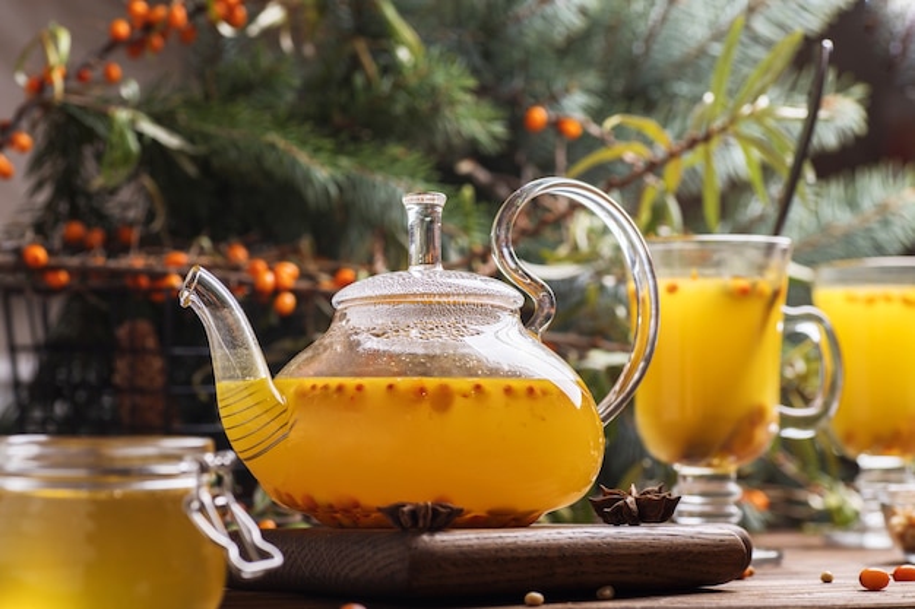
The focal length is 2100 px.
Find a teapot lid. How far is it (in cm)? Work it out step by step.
Location: (428, 269)
Edge pixels: (336, 292), (519, 292)
Span in the image = 519 − 336 = 183 px
Physical span ≈ 7.5 cm
Distance from the camera = focal length × physical span / span in the image = 2100 × 7.5 / 183 = 86.1 cm
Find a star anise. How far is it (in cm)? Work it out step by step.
Location: (635, 506)
Edge pixels: (591, 506), (678, 501)
Span in the image = √((678 − 591)² + (506 − 501)²) = 87 px
Physical span ≈ 3.5 cm
Distance from the camera = focal length × physical span / span in the image = 2100 × 3.5 / 87 = 84.5 cm
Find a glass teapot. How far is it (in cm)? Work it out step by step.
Location: (428, 389)
Edge pixels: (227, 428), (657, 332)
Span in the image = √((657 − 227)² + (428 − 332)²) = 441 px
Physical span ≈ 17.4 cm
Distance from the camera = focal length × physical span / span in the image = 2100 × 17.4 / 441 = 82.9 cm
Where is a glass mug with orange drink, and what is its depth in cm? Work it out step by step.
Location: (724, 367)
Edge pixels: (709, 522), (738, 235)
Span in the image = √((738 − 709)² + (522 − 235)²) = 288 px
Physical span ≈ 14.5 cm
Distance from the camera = focal length × physical span / span in the image = 2100 × 14.5 / 288 = 105.7 cm
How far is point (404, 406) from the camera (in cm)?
81.2
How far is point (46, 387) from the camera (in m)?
1.354
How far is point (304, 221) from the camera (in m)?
1.414
